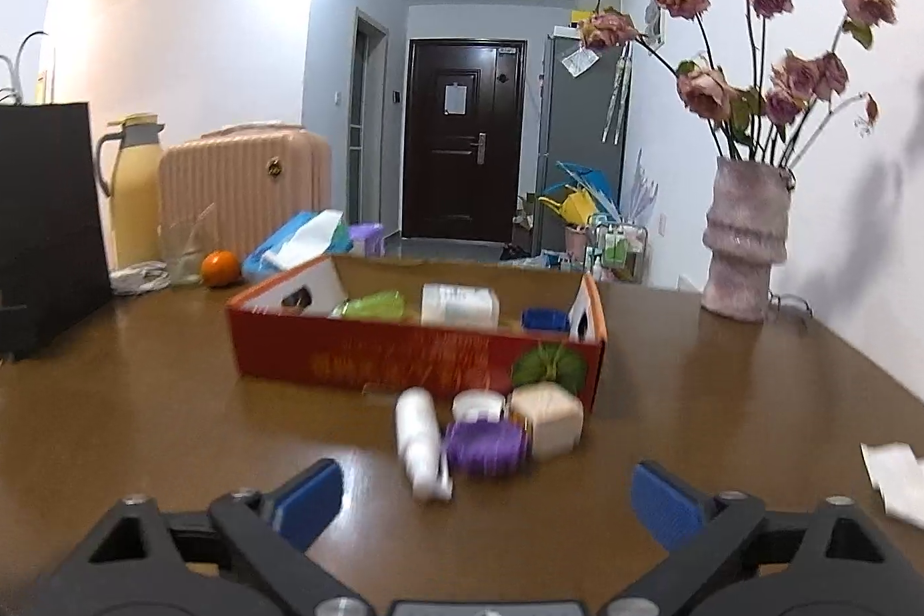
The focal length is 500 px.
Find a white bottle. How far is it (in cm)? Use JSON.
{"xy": [422, 449], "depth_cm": 30.7}
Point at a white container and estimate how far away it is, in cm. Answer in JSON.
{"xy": [459, 305], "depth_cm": 52.8}
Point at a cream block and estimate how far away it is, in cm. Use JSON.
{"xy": [549, 420], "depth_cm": 33.9}
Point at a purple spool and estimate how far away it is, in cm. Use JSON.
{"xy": [485, 447], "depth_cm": 31.7}
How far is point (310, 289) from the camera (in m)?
0.545
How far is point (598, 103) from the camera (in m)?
2.884
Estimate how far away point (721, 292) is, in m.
0.698
